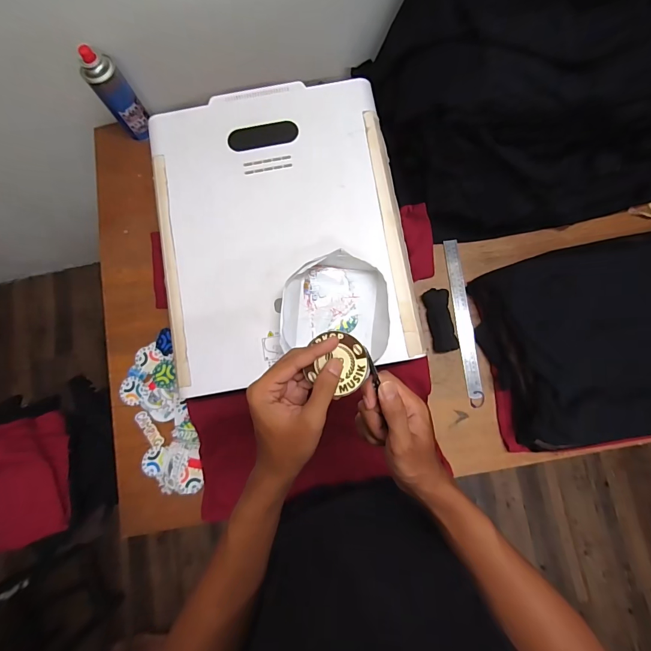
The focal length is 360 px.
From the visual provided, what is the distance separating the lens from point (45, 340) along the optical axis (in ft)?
5.36

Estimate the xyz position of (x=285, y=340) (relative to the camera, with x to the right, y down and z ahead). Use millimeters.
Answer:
(-59, 22, 527)

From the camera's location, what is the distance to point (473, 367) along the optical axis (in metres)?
0.72

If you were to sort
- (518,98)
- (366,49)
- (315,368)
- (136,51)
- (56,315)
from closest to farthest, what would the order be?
(315,368)
(518,98)
(136,51)
(366,49)
(56,315)

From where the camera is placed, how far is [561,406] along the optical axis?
0.61m

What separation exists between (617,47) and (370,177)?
352 mm

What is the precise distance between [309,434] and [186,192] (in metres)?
0.50

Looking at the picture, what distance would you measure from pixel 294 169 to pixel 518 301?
18.20 inches

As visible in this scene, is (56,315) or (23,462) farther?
(56,315)

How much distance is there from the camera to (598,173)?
25.66 inches

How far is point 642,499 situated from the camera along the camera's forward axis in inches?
55.19

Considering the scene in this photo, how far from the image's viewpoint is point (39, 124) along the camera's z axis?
137.6cm

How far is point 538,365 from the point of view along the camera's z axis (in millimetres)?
624

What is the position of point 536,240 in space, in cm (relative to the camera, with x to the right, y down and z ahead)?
(42.9, -17.2, 73.0)

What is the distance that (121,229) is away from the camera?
2.635ft

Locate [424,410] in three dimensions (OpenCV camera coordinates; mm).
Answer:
(101, 87, 367)

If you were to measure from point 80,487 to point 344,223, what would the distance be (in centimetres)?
93.8

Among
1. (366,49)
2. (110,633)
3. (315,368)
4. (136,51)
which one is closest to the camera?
(315,368)

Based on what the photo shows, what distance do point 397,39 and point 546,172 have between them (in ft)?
1.16

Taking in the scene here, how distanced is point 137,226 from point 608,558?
1.96 m

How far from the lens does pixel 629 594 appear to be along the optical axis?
1356 mm

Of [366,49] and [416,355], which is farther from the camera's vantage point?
[366,49]
